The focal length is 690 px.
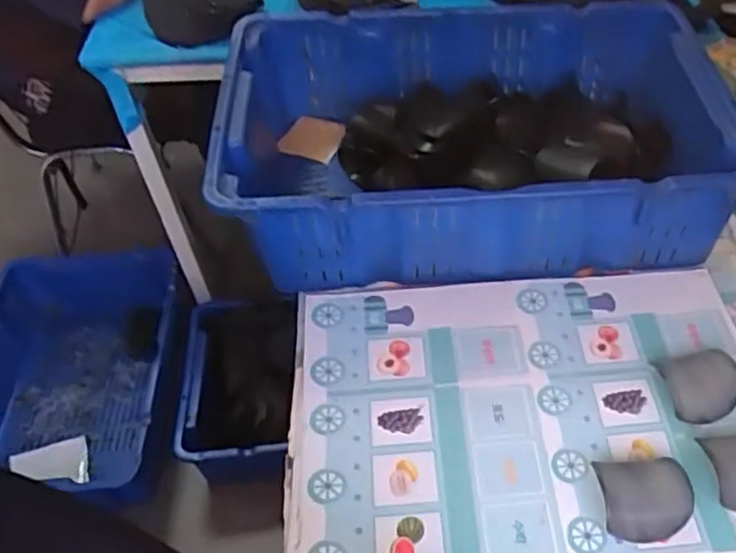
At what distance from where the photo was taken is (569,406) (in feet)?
2.535

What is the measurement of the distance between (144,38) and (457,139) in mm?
745

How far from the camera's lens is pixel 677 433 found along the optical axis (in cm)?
73.4

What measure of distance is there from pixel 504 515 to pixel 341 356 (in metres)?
0.279

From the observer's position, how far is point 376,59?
117.3 centimetres

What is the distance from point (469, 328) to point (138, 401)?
1.178m

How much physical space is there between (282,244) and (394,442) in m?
0.285

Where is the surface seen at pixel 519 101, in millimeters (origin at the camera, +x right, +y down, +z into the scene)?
(233, -259, 1041)

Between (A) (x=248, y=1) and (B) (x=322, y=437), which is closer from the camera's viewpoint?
(B) (x=322, y=437)

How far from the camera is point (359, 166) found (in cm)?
106.3

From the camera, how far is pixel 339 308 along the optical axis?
900mm

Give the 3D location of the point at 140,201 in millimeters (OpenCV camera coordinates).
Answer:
(-811, -260, 2683)

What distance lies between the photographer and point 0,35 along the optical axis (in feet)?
5.590

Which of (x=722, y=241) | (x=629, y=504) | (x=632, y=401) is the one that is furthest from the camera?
(x=722, y=241)

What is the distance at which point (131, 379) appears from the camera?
6.003ft

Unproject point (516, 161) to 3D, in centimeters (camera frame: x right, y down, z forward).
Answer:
(21.5, -16.1, 97.4)

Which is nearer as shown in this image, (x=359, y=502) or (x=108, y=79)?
(x=359, y=502)

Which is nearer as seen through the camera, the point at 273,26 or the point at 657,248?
the point at 657,248

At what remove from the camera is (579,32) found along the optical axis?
43.52 inches

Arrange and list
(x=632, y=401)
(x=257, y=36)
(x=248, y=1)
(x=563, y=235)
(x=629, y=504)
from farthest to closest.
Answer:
(x=248, y=1) > (x=257, y=36) > (x=563, y=235) > (x=632, y=401) > (x=629, y=504)

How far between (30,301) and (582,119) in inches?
62.45

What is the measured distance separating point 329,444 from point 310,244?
0.251 metres

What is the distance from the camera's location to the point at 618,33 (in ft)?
3.688
